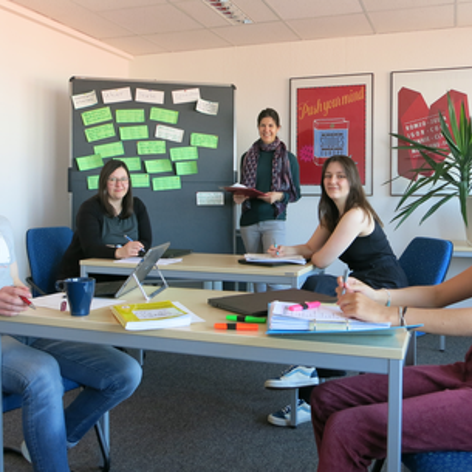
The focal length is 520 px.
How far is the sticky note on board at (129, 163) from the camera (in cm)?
417.6
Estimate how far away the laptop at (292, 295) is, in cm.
152.4
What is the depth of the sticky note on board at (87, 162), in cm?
402.0
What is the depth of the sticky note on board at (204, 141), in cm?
422.3
